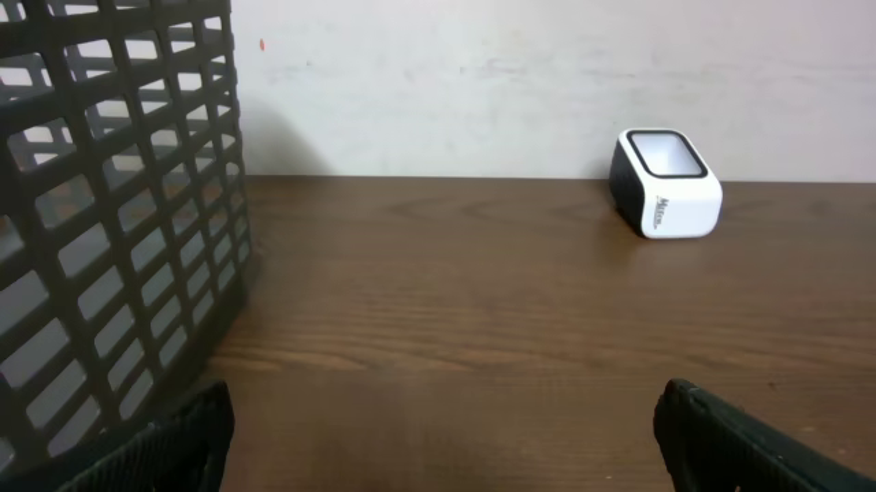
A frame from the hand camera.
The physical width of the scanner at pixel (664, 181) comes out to 12.2 cm.
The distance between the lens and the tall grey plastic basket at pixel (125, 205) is 22.6 cm.
